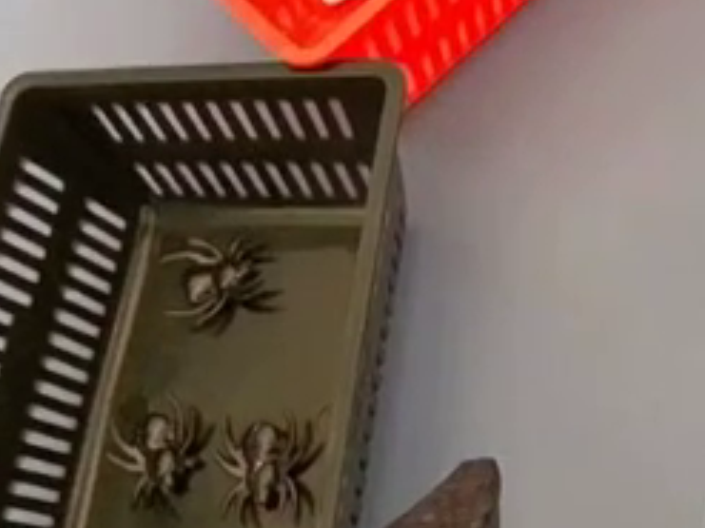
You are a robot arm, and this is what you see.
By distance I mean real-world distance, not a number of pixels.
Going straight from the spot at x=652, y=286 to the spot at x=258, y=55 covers 15.4 centimeters.
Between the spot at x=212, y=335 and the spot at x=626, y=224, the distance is 12.3 centimeters.
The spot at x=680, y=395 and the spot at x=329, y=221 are 11.3 centimeters apart.
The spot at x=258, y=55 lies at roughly 32.0 centimeters from the camera.
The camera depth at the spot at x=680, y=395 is 22.6 centimeters.
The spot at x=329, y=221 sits 27.8 centimeters from the camera.
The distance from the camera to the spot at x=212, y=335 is 27.8 centimeters.
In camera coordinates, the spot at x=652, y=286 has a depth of 24.0 centimeters.
